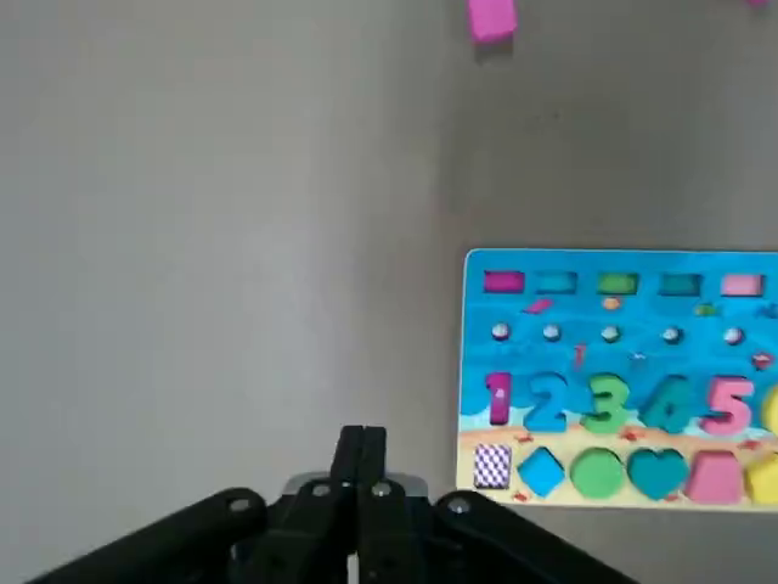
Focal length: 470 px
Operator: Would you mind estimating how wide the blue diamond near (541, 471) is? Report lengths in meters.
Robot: 0.03 meters
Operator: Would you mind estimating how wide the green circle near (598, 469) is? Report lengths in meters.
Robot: 0.04 meters
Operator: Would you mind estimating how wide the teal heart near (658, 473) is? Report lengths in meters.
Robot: 0.04 meters
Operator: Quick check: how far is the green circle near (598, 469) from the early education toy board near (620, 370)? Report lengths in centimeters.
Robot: The distance is about 7 centimeters.
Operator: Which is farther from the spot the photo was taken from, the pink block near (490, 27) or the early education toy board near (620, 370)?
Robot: The early education toy board, it's more distant.
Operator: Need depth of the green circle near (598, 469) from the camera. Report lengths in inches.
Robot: It's roughly 13 inches from the lens.
